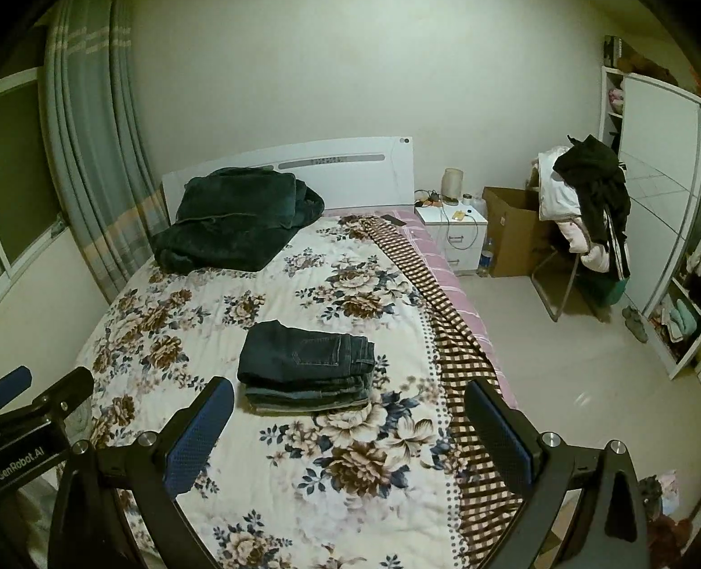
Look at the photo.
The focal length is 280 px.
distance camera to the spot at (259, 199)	138.4 centimetres.
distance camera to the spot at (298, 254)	131.5 centimetres.
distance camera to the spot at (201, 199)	129.9 centimetres.
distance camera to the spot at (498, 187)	181.7 centimetres.
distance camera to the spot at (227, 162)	157.3 centimetres.
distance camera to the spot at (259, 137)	154.2 centimetres.
